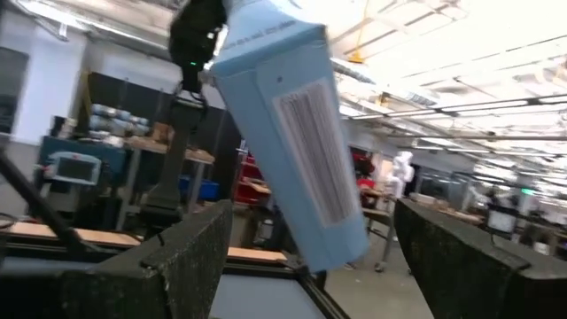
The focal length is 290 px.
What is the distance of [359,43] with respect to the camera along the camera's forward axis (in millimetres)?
3958

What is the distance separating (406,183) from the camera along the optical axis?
11.537 feet

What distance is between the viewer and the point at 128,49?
178.93 inches

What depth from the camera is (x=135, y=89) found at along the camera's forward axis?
14.202 feet

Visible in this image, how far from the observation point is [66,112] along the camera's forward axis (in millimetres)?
4192

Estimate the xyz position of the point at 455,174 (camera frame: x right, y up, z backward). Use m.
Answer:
(2.839, -0.209, -4.724)

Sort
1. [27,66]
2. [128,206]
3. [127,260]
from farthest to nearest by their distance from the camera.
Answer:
[27,66], [128,206], [127,260]

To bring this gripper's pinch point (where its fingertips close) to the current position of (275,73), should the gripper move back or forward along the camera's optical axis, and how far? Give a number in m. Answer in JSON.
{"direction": "forward", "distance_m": 0.029}

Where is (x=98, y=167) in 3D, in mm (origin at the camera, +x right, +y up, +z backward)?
(-1556, -54, -2378)

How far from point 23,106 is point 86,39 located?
1.316 meters

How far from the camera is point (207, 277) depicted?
8.3cm

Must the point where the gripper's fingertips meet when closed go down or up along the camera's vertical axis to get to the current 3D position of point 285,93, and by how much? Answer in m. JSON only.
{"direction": "up", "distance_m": 0.052}

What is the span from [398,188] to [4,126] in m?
5.346

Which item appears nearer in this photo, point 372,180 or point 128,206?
point 128,206

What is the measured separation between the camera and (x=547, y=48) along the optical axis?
3.054 meters

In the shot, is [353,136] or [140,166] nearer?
[140,166]

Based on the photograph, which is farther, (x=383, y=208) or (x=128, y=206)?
(x=383, y=208)

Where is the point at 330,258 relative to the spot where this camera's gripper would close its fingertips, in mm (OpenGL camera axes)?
(22, -51, -95)

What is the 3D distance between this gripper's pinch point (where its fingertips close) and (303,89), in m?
0.063

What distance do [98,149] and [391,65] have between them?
3.864 meters

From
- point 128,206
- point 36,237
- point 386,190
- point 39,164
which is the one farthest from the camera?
point 386,190

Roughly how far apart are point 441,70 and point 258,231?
3311 mm

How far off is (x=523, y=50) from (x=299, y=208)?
4189mm

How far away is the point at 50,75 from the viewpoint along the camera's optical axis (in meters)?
4.126

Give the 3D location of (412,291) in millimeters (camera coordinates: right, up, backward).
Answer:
(1368, -1399, -3049)

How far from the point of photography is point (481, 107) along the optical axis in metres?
4.141

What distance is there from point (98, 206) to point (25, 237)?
8.007 feet
